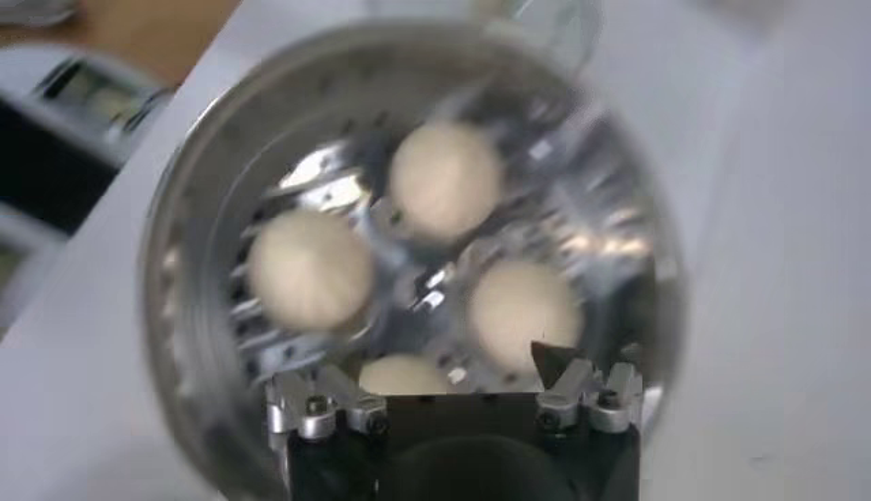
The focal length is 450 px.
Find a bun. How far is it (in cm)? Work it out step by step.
Location: (448, 177)
Edge pixels: (399, 209), (493, 146)
Size in pixels = √((493 − 399)² + (209 − 146)²) = 113 px
True size ≈ 7.2 cm
Distance = focal length × true size / size in pixels = 450 × 7.2 / 113 = 28.7 cm
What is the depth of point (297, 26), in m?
0.485
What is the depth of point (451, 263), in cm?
31.3
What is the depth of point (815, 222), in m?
0.573
